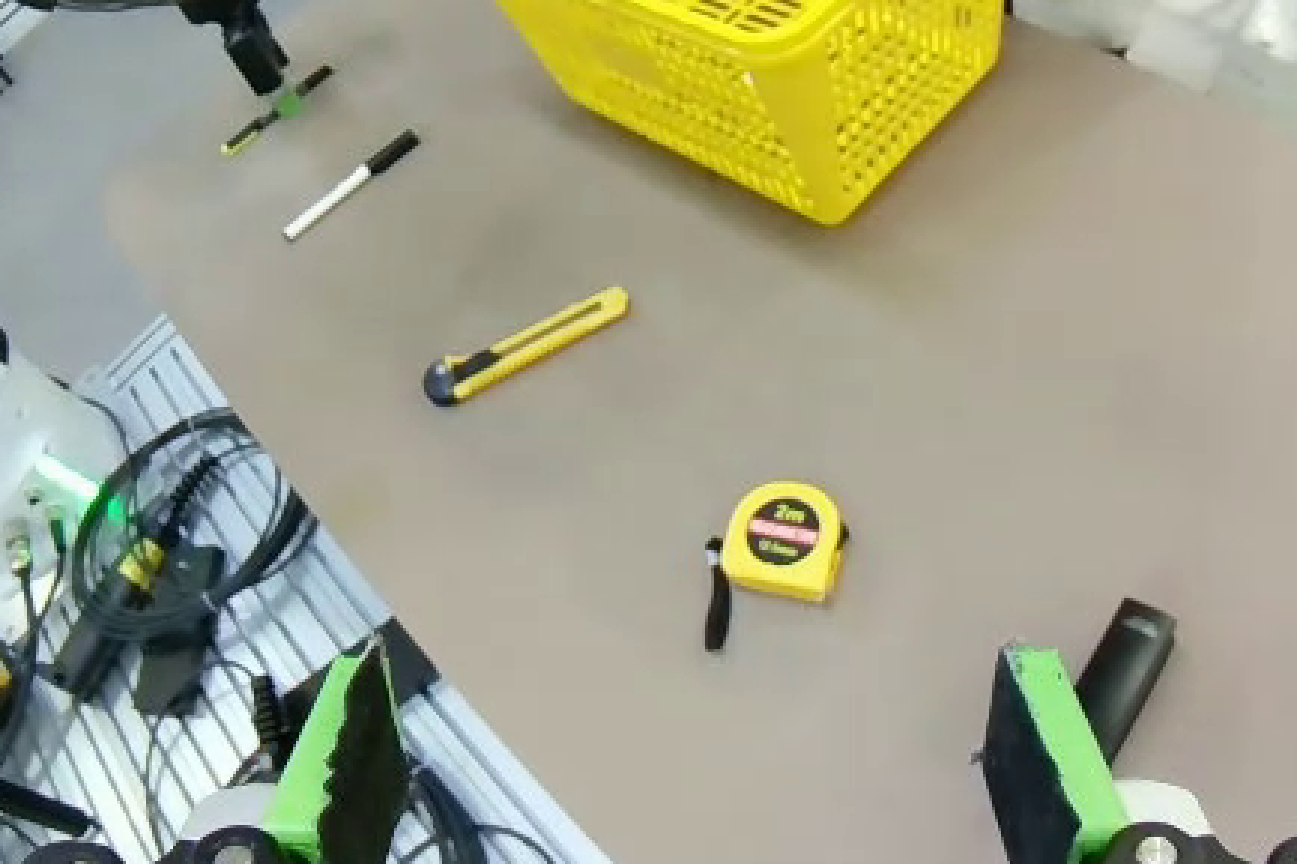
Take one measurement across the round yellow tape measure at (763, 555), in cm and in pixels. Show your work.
Actual size ≈ 7.4 cm
Endpoints: (714, 579), (841, 519)
Apparent size = √((841 − 714)² + (579 − 519)²) = 140 px
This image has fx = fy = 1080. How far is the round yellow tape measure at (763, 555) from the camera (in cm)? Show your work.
Depth = focal length × actual size / apparent size = 1080 × 7.4 / 140 = 57.1 cm
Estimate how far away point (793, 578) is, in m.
0.533
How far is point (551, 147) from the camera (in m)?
0.818
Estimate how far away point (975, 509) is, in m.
0.546
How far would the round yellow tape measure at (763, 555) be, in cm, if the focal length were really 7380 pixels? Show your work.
Depth = focal length × actual size / apparent size = 7380 × 7.4 / 140 = 390.1 cm
